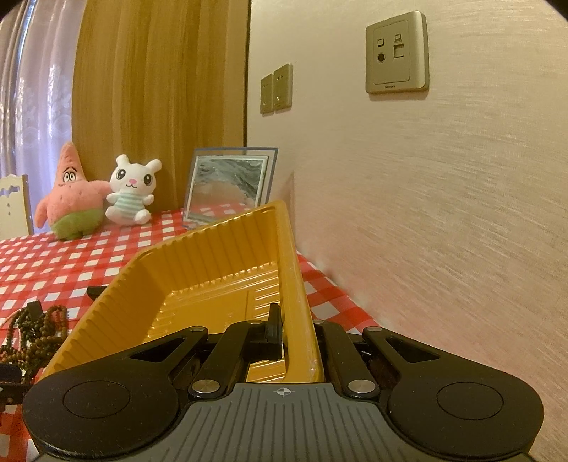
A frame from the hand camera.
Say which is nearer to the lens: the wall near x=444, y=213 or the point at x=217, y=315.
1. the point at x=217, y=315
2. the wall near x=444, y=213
2. the wall near x=444, y=213
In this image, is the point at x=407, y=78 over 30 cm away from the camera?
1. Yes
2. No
2. No
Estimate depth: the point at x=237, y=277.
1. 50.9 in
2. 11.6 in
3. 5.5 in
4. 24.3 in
2. 11.6 in
